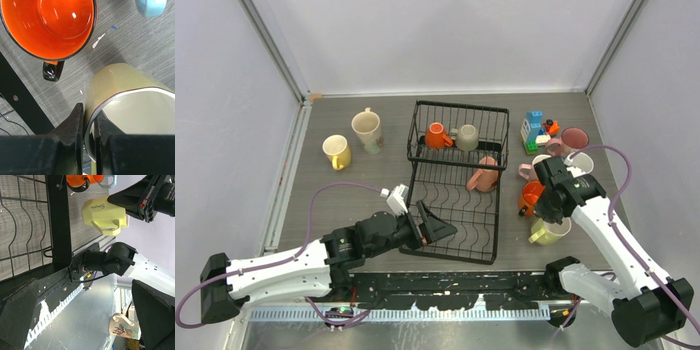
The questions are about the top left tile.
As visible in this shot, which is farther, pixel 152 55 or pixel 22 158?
pixel 152 55

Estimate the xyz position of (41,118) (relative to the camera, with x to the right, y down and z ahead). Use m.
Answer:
(-0.073, 0.051, 0.255)

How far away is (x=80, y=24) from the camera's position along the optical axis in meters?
0.215

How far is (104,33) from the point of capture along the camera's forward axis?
0.223m

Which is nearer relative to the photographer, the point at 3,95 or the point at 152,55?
the point at 3,95

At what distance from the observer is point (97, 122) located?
9.9 cm

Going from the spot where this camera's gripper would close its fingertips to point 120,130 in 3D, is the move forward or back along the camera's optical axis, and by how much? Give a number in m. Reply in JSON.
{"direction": "back", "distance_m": 0.061}

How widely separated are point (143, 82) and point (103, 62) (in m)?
0.134

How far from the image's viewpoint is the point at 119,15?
0.691 ft

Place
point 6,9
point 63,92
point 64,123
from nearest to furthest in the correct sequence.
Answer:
point 64,123 → point 6,9 → point 63,92

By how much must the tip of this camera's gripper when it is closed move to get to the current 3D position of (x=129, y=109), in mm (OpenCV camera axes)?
(51, 8, 48)

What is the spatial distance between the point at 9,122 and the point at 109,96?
0.246 m

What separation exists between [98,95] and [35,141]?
85mm

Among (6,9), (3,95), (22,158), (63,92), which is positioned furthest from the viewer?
(63,92)

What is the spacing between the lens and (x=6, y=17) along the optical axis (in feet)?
0.479

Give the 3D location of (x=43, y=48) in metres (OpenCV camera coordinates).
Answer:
(-0.047, -0.042, 0.171)

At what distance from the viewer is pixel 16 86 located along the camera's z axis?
0.229m

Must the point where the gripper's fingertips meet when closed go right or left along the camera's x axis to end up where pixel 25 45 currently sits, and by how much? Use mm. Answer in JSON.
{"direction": "left", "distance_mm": 63}

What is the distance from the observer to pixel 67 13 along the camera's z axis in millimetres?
211

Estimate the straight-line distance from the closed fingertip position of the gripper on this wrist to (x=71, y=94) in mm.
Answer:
128

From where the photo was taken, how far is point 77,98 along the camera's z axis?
0.276 m

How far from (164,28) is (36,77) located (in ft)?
0.679

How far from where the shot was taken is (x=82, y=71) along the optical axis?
252mm

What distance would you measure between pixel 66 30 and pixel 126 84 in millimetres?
142

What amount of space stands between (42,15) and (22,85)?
10.5 cm

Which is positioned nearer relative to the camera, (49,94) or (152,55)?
(152,55)

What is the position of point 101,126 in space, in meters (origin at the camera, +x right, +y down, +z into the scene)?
(0.008, 0.023, 0.091)
